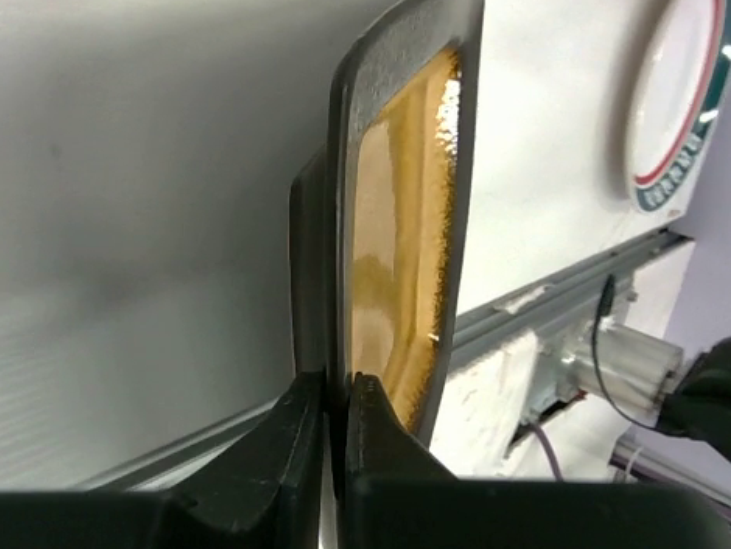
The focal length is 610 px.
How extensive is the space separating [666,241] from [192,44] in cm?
64.3

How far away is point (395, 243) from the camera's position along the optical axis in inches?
9.70

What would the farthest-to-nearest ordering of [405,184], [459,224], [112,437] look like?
[459,224]
[405,184]
[112,437]

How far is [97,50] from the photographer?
6.29 inches

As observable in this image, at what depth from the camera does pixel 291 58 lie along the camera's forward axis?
0.683 feet

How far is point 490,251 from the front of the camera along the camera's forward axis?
14.51 inches

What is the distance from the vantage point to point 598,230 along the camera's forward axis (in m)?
0.498

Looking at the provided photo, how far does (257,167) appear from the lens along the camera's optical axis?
21.2 centimetres

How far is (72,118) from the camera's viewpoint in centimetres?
16.0

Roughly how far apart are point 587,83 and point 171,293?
0.991 ft

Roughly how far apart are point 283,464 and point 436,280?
21.0 cm

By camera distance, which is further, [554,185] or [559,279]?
[559,279]

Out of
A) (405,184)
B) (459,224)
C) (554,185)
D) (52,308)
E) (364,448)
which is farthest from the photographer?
(554,185)

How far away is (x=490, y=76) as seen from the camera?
11.94 inches

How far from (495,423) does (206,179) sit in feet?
1.091

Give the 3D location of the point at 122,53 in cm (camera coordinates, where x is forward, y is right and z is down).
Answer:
(16.5, -6.5, -5.9)

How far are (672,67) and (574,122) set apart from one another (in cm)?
15.5

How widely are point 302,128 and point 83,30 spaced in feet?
0.272

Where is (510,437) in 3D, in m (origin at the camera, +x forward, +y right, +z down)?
(0.499, 0.121, 0.136)

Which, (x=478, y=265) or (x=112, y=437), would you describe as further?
(x=478, y=265)

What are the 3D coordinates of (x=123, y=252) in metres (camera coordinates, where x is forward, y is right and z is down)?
(0.184, -0.073, -0.006)

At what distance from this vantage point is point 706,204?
0.713m
